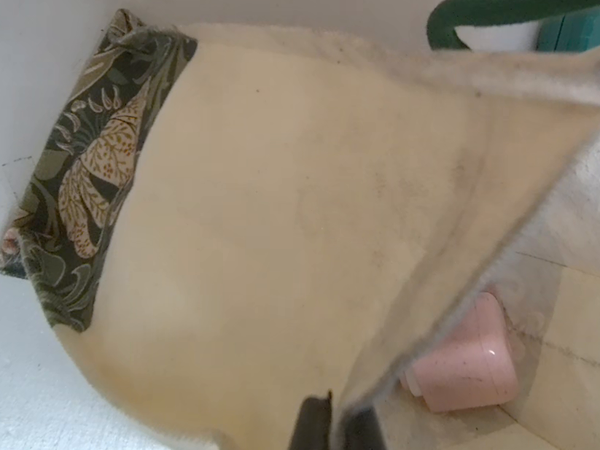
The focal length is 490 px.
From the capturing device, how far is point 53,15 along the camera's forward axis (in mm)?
231

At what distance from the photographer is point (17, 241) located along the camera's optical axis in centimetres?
23.8

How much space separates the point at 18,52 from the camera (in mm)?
227

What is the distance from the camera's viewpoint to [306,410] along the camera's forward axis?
96mm

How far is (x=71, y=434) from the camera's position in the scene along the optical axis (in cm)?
26.6

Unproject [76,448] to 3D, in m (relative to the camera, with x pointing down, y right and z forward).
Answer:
(0.100, -0.108, 0.269)

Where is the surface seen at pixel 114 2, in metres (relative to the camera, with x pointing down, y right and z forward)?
(-0.107, -0.094, 0.244)

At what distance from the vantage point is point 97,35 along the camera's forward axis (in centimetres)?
24.3

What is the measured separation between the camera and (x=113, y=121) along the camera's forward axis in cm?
23.6

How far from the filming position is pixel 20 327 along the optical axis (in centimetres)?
24.6

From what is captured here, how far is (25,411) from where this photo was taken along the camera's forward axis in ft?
0.832
